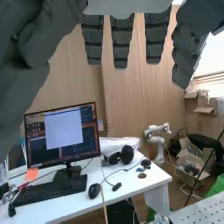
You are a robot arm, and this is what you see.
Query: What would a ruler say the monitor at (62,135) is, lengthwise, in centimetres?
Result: close to 53 cm
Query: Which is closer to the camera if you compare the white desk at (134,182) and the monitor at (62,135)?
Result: Pretty sure it's the white desk.
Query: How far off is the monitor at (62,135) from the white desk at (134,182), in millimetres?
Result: approx 584 mm
